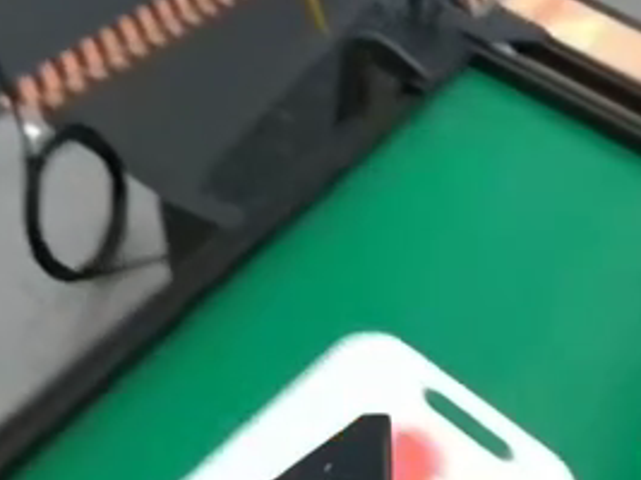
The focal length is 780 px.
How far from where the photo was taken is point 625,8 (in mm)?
2378

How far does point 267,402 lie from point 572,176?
1.009 feet

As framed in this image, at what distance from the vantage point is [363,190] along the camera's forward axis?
572 millimetres

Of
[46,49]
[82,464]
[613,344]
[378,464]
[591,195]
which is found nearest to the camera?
[378,464]

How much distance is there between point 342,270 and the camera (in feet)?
1.714

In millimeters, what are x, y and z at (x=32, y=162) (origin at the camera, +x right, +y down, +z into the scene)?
(-463, -122, 1381)

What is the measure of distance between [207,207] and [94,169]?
85.0 cm

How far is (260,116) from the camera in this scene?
106.2 centimetres

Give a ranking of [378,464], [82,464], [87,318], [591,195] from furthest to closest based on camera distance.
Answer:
[87,318]
[591,195]
[82,464]
[378,464]

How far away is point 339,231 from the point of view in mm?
545

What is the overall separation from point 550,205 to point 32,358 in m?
1.133

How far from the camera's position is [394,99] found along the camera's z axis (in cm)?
62.6

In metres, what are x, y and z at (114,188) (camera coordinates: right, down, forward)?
(-0.397, -0.096, 1.631)

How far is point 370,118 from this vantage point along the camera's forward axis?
0.608 metres

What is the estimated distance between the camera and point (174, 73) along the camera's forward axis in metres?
2.000

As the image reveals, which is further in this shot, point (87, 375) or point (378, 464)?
point (87, 375)

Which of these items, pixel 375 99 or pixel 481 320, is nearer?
pixel 481 320

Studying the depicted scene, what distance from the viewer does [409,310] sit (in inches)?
19.79

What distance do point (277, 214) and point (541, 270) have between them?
0.186m

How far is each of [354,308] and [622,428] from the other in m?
0.186

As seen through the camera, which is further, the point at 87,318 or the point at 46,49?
the point at 46,49

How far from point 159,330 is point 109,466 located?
0.279 feet

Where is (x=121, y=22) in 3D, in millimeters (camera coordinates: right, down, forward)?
(-486, -537, 2117)
